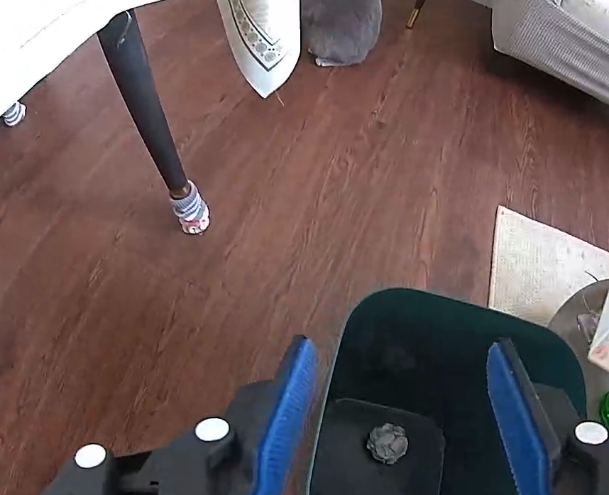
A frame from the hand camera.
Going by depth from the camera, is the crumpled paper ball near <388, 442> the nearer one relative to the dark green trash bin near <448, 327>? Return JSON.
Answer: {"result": false}
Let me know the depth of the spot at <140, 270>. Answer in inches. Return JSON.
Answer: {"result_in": 25.1}
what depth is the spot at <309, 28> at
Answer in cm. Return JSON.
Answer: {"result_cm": 91.9}
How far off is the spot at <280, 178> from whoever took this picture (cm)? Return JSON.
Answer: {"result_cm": 77.2}
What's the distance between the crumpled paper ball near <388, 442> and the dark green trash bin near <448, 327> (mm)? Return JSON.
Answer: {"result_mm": 215}
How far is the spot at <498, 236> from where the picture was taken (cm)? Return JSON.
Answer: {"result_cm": 75.4}
